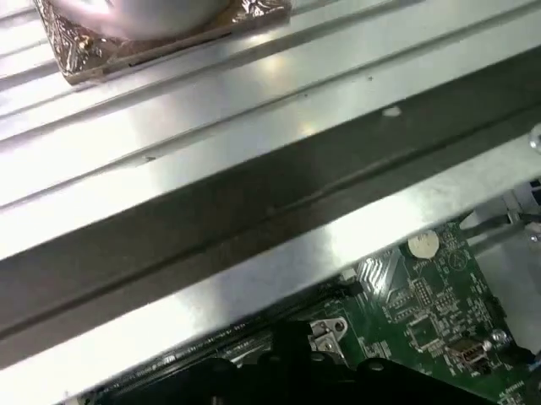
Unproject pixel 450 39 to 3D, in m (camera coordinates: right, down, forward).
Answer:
(0.134, -0.125, 0.247)

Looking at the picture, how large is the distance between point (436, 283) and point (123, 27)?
0.833 ft

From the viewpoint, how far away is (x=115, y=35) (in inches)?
8.53

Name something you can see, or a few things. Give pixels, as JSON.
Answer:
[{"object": "case wall", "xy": [270, 212]}]

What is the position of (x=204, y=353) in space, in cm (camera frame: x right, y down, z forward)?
(-3.6, 8.1, 18.3)

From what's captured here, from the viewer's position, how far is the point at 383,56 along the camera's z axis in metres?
0.240

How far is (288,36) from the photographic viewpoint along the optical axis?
0.242 m

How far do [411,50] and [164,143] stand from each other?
0.189 m

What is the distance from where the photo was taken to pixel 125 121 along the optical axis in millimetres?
221

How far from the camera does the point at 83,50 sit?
215 millimetres

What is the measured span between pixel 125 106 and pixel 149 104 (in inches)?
0.62

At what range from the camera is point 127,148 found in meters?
0.216

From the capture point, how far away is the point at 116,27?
21.1 cm

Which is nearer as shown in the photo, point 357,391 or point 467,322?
point 357,391

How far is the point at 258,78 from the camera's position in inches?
9.16

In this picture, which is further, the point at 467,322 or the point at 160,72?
the point at 160,72

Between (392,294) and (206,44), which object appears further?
(206,44)

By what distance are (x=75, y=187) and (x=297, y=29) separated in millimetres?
186
